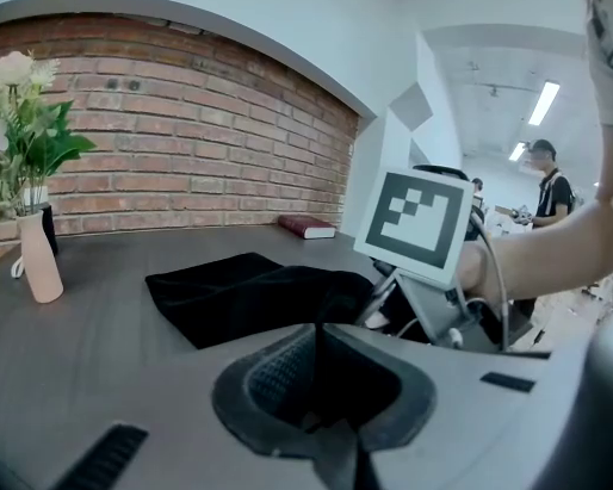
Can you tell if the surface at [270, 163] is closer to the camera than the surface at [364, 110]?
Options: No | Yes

Yes

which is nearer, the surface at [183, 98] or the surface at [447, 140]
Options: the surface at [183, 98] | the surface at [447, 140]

the surface at [183, 98]

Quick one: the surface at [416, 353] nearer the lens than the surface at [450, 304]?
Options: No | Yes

Yes

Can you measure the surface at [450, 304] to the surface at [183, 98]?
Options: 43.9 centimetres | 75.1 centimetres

75.1 centimetres

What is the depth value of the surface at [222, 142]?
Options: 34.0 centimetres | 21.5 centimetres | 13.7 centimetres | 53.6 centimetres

53.6 centimetres

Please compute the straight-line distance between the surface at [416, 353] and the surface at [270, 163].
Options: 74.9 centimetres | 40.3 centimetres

74.9 centimetres

